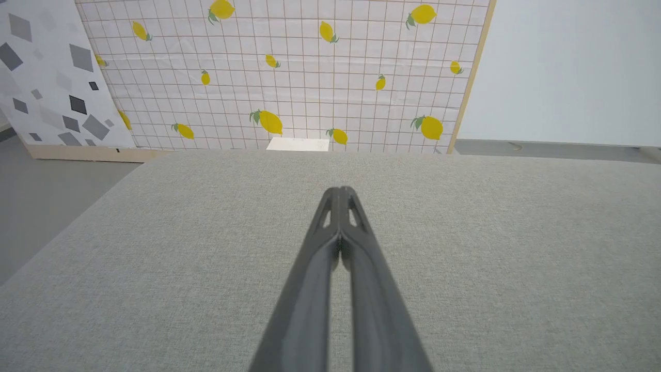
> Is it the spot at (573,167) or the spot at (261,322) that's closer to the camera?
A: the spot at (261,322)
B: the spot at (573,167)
A: the spot at (261,322)
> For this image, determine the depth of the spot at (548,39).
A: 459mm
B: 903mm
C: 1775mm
B: 903mm
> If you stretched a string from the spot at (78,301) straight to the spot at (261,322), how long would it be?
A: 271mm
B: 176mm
B: 176mm
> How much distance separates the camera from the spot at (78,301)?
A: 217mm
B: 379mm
A: 217mm
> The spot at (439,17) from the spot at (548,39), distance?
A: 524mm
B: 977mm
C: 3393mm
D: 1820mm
A: 524mm
